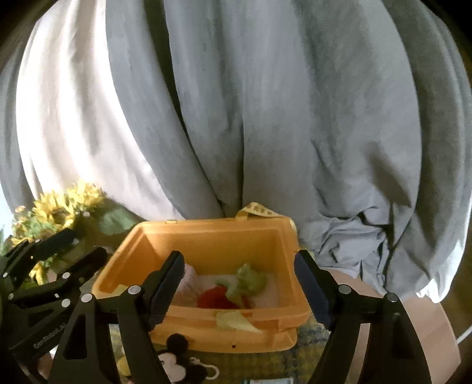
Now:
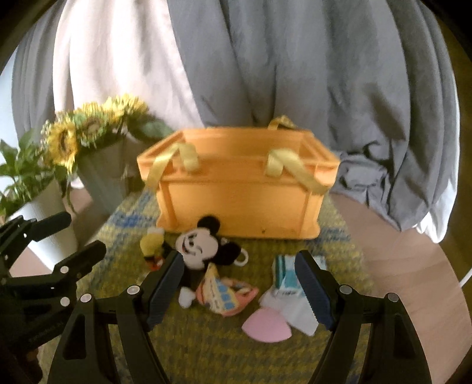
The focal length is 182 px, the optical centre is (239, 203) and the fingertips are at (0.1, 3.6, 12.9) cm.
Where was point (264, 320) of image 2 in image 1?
out of view
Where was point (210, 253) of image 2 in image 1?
[178, 378]
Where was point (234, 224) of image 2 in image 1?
[203, 340]
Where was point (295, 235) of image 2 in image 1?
[268, 348]
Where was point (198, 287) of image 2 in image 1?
out of view
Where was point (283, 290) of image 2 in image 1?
out of view
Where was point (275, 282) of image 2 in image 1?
out of view
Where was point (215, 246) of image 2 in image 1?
[182, 372]
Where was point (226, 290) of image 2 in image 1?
out of view
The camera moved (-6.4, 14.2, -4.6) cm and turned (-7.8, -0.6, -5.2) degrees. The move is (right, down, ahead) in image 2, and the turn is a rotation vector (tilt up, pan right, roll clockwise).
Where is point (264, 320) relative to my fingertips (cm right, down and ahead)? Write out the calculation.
In image 1: out of view, so can't triangulate
Depth ≈ 16.1 cm
Right of the camera ≈ 2.6 cm
Down from the camera ≈ 12.3 cm
From the fingertips = (right, down, depth) − fingertips = (2.6, 12.3, 16.1) − (0.1, 3.6, 12.9) = (2.5, 8.7, 3.2) cm
Between the fingers? no
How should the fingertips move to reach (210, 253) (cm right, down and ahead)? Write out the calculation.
In image 1: (178, 378)
Lens distortion: too large to triangulate
Depth ≈ 22.5 cm
Right of the camera ≈ -3.7 cm
Down from the camera ≈ 6.5 cm
From the fingertips = (right, down, depth) − fingertips = (-3.7, 6.5, 22.5) − (0.1, 3.6, 12.9) = (-3.8, 2.9, 9.6) cm
Between the fingers? no
